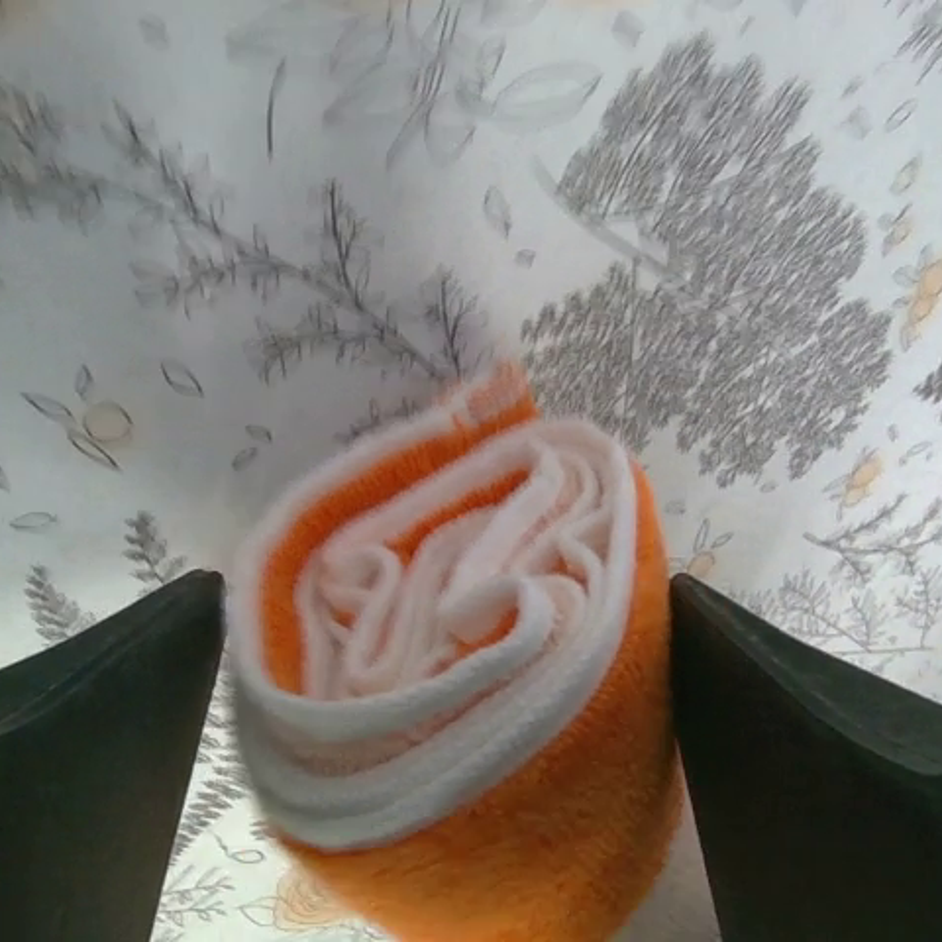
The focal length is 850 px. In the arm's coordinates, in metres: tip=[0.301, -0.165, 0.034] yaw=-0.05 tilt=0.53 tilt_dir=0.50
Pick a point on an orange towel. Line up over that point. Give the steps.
Orange towel: pixel (452, 579)
Where the gripper would land: (438, 589)
Gap right in the image ≈ -0.003 m
Gap up in the image ≈ 0.012 m
Image right, in the arm's axes = (cos(yaw), sin(yaw)) = (cos(-0.05), sin(-0.05)) = (0.999, -0.050)
Image up, in the arm's axes = (-sin(yaw), cos(yaw)) = (0.050, 0.999)
Move = gap right · image right + gap up · image up = -0.003 · (0.999, -0.050) + 0.012 · (0.050, 0.999) = (-0.002, 0.012) m
Goal = tip + move = (0.301, -0.165) + (-0.002, 0.012) = (0.299, -0.153) m
Distance to move = √((-0.002)² + 0.012²) = 0.012 m
Lined up before moving (within 0.02 m)? 0.012 < 0.02, so yes
